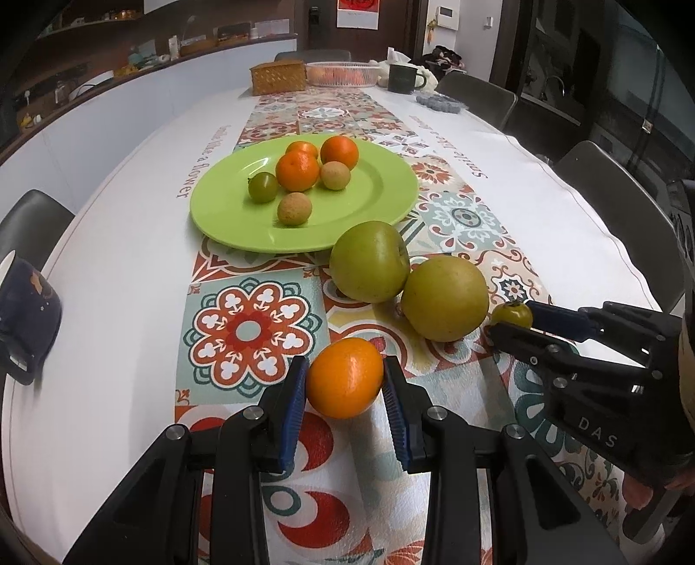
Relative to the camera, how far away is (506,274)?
0.198m

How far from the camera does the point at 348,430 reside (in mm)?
128

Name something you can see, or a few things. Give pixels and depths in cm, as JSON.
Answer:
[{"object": "green plate", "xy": [369, 213], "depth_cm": 21.0}, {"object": "patterned runner", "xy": [248, 330], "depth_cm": 16.1}]

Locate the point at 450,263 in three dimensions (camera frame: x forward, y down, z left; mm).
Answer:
(135, -17, -57)

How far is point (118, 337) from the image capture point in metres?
0.149

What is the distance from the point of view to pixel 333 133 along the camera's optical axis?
357mm

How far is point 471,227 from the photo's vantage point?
232 millimetres

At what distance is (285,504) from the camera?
0.335 feet

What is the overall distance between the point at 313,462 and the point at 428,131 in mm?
504

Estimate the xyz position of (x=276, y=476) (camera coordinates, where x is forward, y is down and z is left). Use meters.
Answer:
(0.111, 0.092, 0.035)

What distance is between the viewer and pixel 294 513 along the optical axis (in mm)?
99

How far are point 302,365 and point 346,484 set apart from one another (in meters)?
0.068

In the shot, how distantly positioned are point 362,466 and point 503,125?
797 mm

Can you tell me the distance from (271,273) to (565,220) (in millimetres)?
386

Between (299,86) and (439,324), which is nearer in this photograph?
(439,324)

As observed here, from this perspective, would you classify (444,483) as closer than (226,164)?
Yes

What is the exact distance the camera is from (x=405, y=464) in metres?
0.067

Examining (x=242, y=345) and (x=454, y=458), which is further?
(x=242, y=345)
